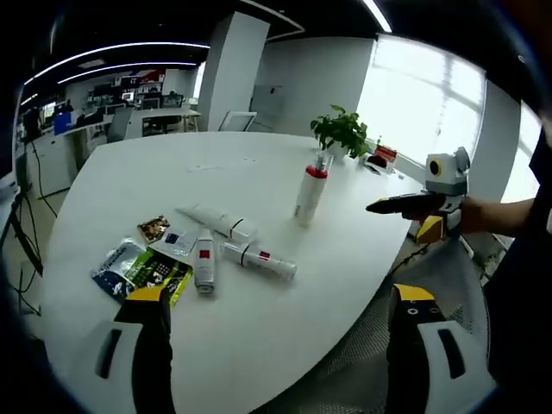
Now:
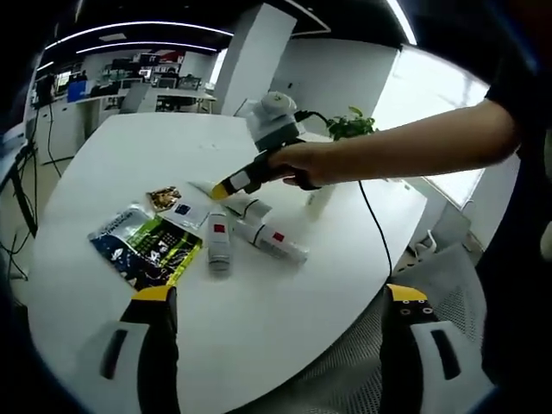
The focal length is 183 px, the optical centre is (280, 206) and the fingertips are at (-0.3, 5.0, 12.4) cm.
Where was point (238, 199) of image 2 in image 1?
[224, 221]
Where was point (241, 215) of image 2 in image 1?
[228, 236]
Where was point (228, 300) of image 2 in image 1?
[220, 321]
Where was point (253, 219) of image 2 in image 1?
[240, 240]
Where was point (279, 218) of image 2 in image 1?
[266, 235]
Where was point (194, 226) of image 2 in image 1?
[184, 254]
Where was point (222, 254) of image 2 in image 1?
[206, 279]
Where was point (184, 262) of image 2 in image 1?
[177, 290]
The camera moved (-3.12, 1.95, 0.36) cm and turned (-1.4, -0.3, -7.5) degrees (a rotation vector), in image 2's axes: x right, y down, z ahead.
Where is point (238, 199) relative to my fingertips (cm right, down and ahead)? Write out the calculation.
In image 1: (224, 221)
Lens distortion: too large to triangulate
Depth by eye ≈ 33.8 cm
Right of the camera = (x - centre x) · depth / focal length = (238 - 280) · 33.8 / 183 = -7.8 cm
Down from the camera = (y - centre y) · depth / focal length = (199 - 206) · 33.8 / 183 = -1.3 cm
From the fingertips = (right, down, depth) - fingertips = (-7.8, -1.3, 33.8) - (-0.3, 5.0, 12.4) = (-7.5, -6.3, 21.4) cm
Is that point where the fingertips would close? no
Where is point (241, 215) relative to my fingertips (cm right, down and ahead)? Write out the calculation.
In image 1: (228, 236)
Lens distortion: too large to triangulate
Depth by eye ≈ 31.5 cm
Right of the camera = (x - centre x) · depth / focal length = (241 - 280) · 31.5 / 183 = -6.7 cm
Down from the camera = (y - centre y) · depth / focal length = (215 - 206) · 31.5 / 183 = 1.5 cm
From the fingertips = (right, down, depth) - fingertips = (-6.7, 1.5, 31.5) - (-0.3, 5.0, 12.4) = (-6.4, -3.5, 19.1) cm
Is that point where the fingertips would close? no
